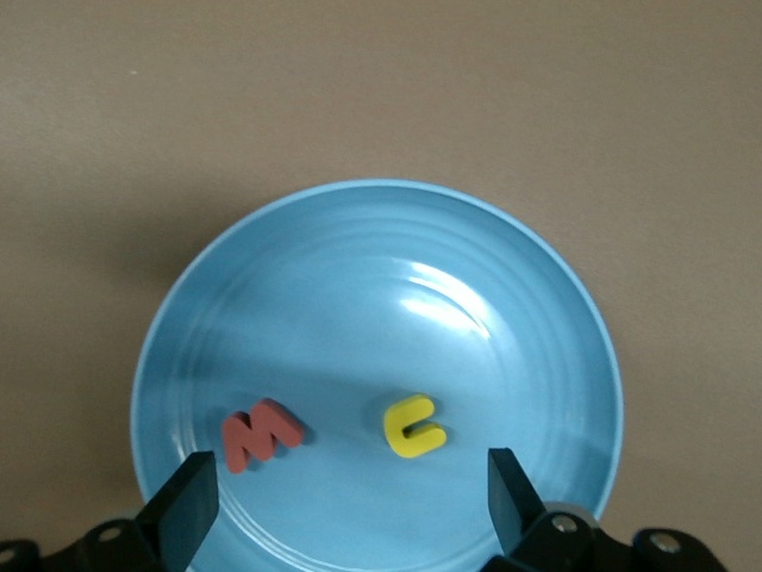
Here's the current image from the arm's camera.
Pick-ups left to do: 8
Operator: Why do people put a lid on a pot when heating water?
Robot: The lid traps heat, so the water boils sooner.
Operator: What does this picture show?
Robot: A blue plate holding a red letter and a yellow letter sits on a brownish surface, with black gripper jaws at the bottom edge.
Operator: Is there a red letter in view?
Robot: Yes, there is.
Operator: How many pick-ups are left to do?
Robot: 8 pick-ups
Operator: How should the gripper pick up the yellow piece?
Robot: Close the jaws gently on its outer sides and lift it straight up.
Operator: Is the target, the blue plate located at (393, 299), left or right of where the fingers are?
Robot: right
